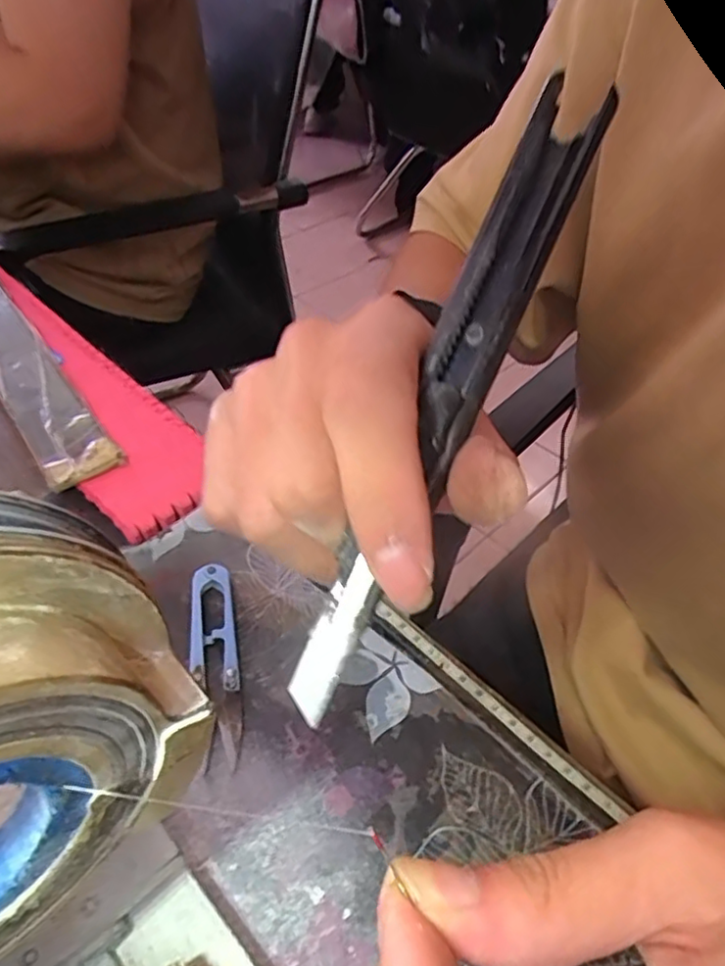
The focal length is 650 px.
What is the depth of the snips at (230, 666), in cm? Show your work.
Edge pixels: (211, 563), (230, 771)
Actual size parallel to the image plane ≈ 10.0 cm
Apparent size = √((230 - 211)² + (771 - 563)²) = 209 px
Distance = focal length · actual size / apparent size = 650 · 10.0 / 209 = 31.1 cm
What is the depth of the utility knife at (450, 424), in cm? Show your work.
Edge pixels: (559, 142), (302, 717)
Actual size parallel to the image plane ≈ 14.6 cm
Apparent size = √((559 - 302)² + (717 - 142)²) = 630 px
Distance = focal length · actual size / apparent size = 650 · 14.6 / 630 = 15.1 cm
